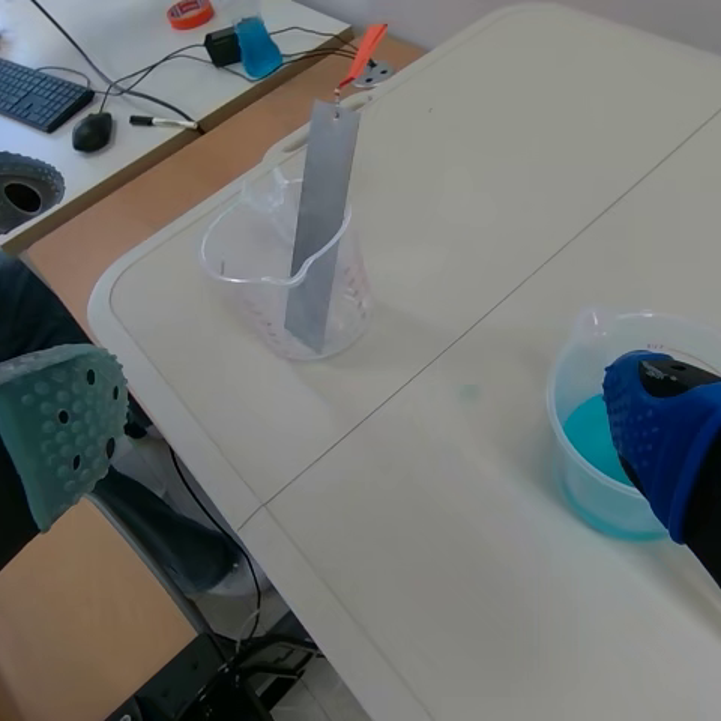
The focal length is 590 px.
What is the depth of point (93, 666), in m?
0.520
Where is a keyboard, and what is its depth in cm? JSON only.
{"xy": [14, 90], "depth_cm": 111.3}
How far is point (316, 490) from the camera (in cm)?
34.8
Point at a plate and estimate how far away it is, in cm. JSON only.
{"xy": [319, 226], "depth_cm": 36.6}
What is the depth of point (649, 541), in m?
0.303
